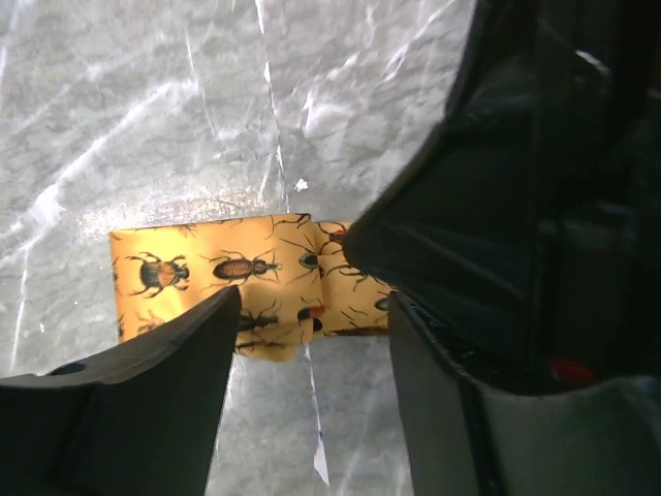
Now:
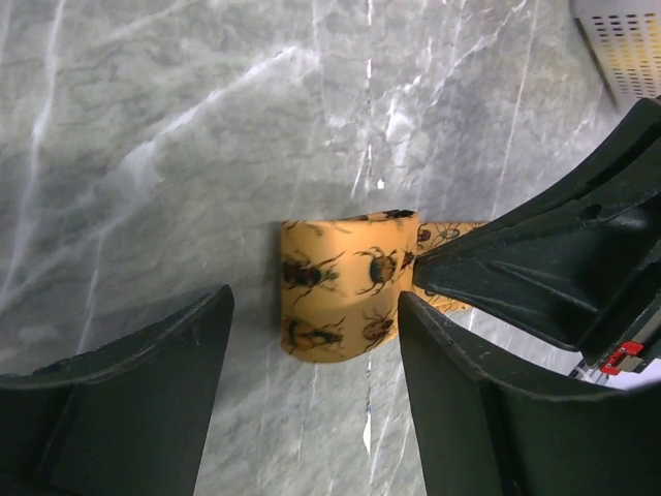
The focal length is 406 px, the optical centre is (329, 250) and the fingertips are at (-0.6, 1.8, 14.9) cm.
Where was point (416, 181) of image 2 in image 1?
[368, 173]
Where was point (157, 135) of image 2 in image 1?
[58, 179]
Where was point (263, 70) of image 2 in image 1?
[140, 112]
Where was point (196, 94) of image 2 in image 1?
[84, 145]
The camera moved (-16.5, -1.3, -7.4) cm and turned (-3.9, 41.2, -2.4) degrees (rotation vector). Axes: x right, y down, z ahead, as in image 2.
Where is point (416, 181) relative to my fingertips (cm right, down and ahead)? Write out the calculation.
Match in image 1: (368, 173)
Lens distortion: small
With the camera's turn undone = (368, 173) rotated by (3.9, -41.2, 2.4) degrees = (40, 117)
Shift in x = 40 - 416 = -376 px
Pixels from centre = 40 - 329 = -289 px
Depth = (focal length * move right - pixels from centre * move ahead) / shift = (406 * (-16.5) - (-289) * (-7.4)) / (-376) = (-6699 - 2138.6) / (-376) = -8837.6 / (-376) = 23.5 cm
Right of the camera = (x - centre x) * depth / focal length = (416 - 329) * 23.5 / 406 = 5.0 cm
Down from the camera = (y - centre y) * depth / focal length = (181 - 250) * 23.5 / 406 = -4.0 cm
From the fingertips = (right, down, depth) - fingertips = (5.0, -4.0, 23.5) - (-0.6, 1.8, 14.9) = (5.6, -5.8, 8.6) cm
Between the fingers? no
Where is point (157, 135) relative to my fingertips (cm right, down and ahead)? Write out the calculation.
Match in image 1: (58, 179)
Lens distortion: small
With the camera's turn undone = (58, 179) rotated by (3.9, -41.2, 2.4) degrees = (-1214, -101)
Shift in x = -1214 - 157 = -1371 px
Pixels from centre = -1214 - 329 = -1543 px
Depth = (focal length * move right - pixels from centre * move ahead) / shift = (406 * (-16.5) - (-1543) * (-7.4)) / (-1371) = (-6699 - 11418.2) / (-1371) = -18117.2 / (-1371) = 13.2 cm
Right of the camera = (x - centre x) * depth / focal length = (157 - 329) * 13.2 / 406 = -5.6 cm
Down from the camera = (y - centre y) * depth / focal length = (135 - 250) * 13.2 / 406 = -3.7 cm
From the fingertips = (right, down, depth) - fingertips = (-5.6, -3.7, 13.2) - (-0.6, 1.8, 14.9) = (-5.0, -5.5, -1.7) cm
Between the fingers? no
